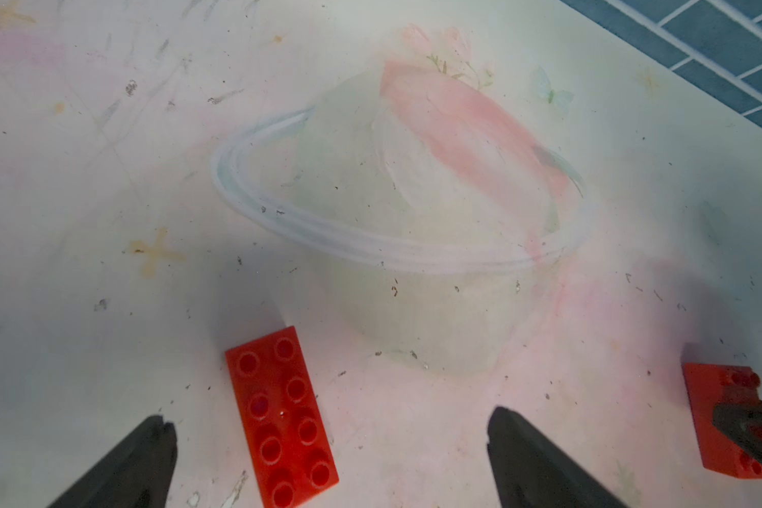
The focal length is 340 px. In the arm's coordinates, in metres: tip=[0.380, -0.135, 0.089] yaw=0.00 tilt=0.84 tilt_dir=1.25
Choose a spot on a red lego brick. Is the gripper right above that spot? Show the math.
Red lego brick: pixel (281, 417)
Going straight down, the gripper lands at: (286, 392)
Gap right in the picture ≈ -0.002 m
Gap up in the picture ≈ -0.009 m
Picture right, in the arm's axes = (cos(yaw), sin(yaw)) = (cos(0.00), sin(0.00)) = (1.000, 0.000)
Picture up, in the arm's axes = (-sin(yaw), cos(yaw)) = (0.000, 1.000)
Move = gap right × picture right + gap up × picture up = -0.002 × (1.000, 0.000) + (-0.009) × (0.000, 1.000) = (-0.002, -0.009) m
New position = tip + move = (0.380, -0.135) + (-0.002, -0.009) = (0.378, -0.144) m
Distance to move = √((-0.002)² + (-0.009)²) = 0.009 m
Lined up (within 0.02 m)? 0.009 < 0.02, so yes
